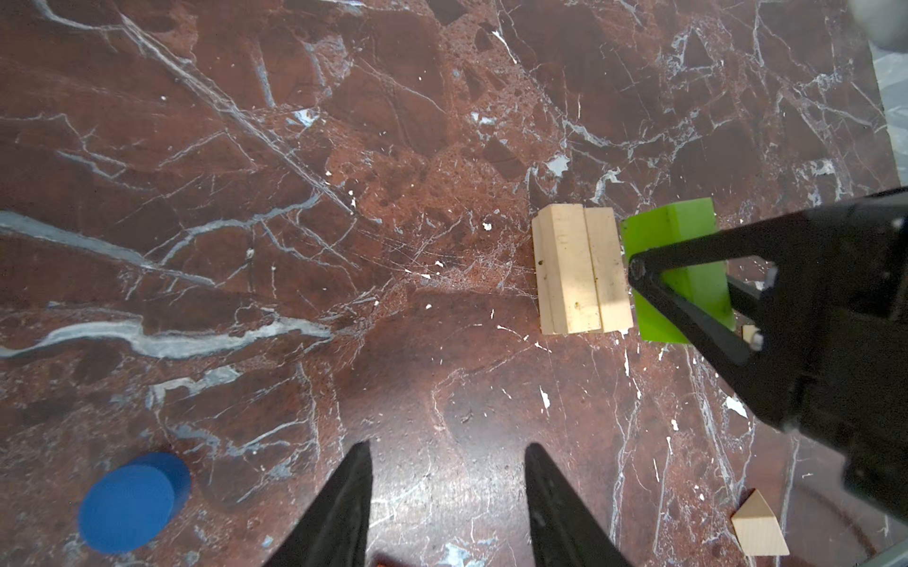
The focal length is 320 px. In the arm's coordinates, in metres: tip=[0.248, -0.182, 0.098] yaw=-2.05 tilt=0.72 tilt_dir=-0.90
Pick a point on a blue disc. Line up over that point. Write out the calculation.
Blue disc: pixel (127, 504)
Spot straight below the gripper: (393, 408)
Offset right in the image ≈ -0.107 m
Offset up in the image ≈ -0.026 m
Image right, in the arm's axes = (cos(yaw), sin(yaw)) = (cos(-2.05), sin(-2.05)) = (-0.461, -0.887)
Image up, in the arm's axes = (-sin(yaw), cos(yaw)) = (0.887, -0.461)
Move = offset right × image right + offset up × image up = -0.107 × (-0.461, -0.887) + (-0.026) × (0.887, -0.461) = (0.026, 0.107) m
Target = tip + move = (0.248, -0.182) + (0.026, 0.107) = (0.274, -0.075) m
Length of the move = √(0.026² + 0.107²) = 0.110 m
Lined up already (within 0.02 m)? 0.110 ≥ 0.02, so no
